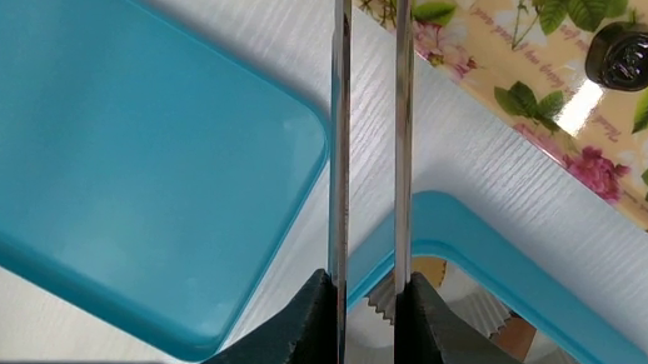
If this picture were projected onto a screen, which side would the teal lid be on for the audience in front: right or left?
Answer:
left
If the image gets a direction arrow showing which way the gripper must move to reach the teal lid, does it point left or right?
Answer:
left
